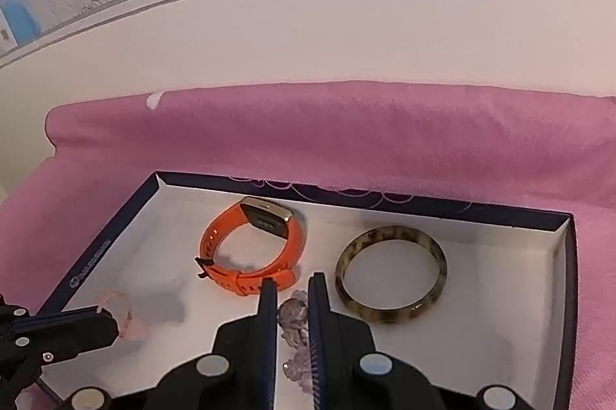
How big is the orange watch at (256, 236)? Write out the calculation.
Real size ≈ 6.2 cm
Edge pixels: (238, 295), (267, 201)
Size in pixels = √((267 − 238)² + (295 − 201)²) = 98 px
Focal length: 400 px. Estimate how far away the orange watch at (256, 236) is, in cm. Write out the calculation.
Distance from the camera = focal length × real size ÷ size in pixels = 400 × 6.2 ÷ 98 = 25.3 cm
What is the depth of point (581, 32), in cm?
19.0
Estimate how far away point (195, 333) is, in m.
0.222
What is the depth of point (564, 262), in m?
0.167
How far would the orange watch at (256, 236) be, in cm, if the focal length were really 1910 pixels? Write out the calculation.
Distance from the camera = focal length × real size ÷ size in pixels = 1910 × 6.2 ÷ 98 = 120.8 cm
